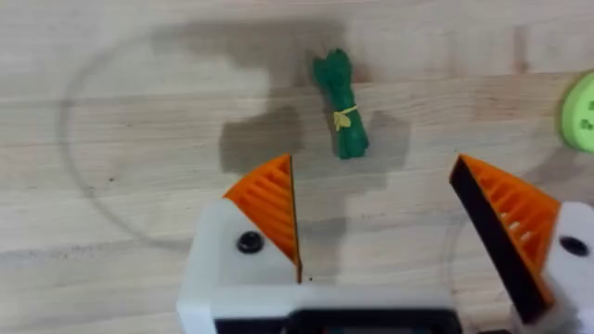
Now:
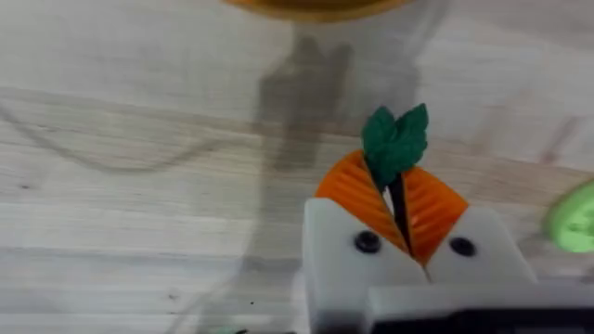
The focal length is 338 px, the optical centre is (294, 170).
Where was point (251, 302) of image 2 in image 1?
[307, 269]
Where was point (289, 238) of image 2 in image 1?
[323, 192]
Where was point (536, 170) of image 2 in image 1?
[517, 80]
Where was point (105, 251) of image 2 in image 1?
[174, 232]
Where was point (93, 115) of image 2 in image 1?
[155, 108]
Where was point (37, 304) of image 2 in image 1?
[124, 300]
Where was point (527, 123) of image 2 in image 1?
[487, 41]
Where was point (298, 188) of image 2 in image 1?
[318, 140]
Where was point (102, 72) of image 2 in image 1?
[158, 74]
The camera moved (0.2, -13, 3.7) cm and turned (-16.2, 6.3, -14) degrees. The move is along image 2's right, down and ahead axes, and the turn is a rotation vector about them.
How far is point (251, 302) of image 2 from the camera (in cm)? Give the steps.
In image 1: (307, 269)
Lens distortion: small
With the camera's turn undone = (307, 269) rotated by (16.2, -6.3, 14) degrees = (258, 168)
Shift in y = 168 - 302 = -134 px
Pixels from centre = 168 - 170 = -2 px
Depth = (focal length * move down - pixels from centre * move ahead) / shift = (338 * (-13) - (-2) * 3.7) / (-134) = (-4394 - (-7.4)) / (-134) = -4386.6 / (-134) = 32.7 cm
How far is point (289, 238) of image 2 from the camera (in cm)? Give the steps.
In image 1: (323, 192)
Lens distortion: small
With the camera's turn undone = (323, 192) rotated by (16.2, -6.3, 14) degrees = (292, 98)
Shift in y = 98 - 238 = -140 px
Pixels from centre = 98 - 170 = -72 px
Depth = (focal length * move down - pixels from centre * move ahead) / shift = (338 * (-13) - (-72) * 3.7) / (-140) = (-4394 - (-266.4)) / (-140) = -4127.6 / (-140) = 29.5 cm
